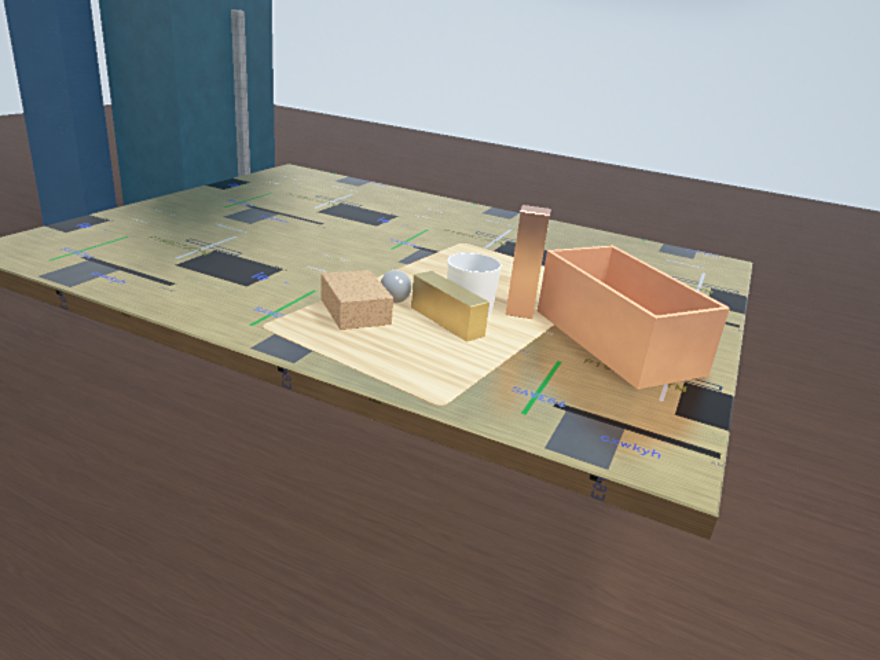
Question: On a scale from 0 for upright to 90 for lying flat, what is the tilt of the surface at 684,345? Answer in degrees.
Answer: 0°

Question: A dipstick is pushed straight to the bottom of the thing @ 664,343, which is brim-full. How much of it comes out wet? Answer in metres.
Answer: 0.082 m

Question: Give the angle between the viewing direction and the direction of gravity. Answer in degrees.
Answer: 64°

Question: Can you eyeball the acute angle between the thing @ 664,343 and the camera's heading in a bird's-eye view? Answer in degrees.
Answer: 27°

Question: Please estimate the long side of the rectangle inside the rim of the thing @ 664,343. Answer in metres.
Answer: 0.198 m

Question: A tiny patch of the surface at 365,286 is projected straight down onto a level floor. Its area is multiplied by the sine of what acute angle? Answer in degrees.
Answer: 90°

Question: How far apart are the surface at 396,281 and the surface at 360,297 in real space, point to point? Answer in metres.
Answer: 0.075 m

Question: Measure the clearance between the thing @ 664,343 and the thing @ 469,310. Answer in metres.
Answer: 0.106 m

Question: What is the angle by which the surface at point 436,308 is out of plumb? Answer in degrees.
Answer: 0°

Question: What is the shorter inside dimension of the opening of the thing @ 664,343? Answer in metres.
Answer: 0.097 m

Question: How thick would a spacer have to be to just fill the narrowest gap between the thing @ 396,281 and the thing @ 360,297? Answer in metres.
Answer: 0.006 m

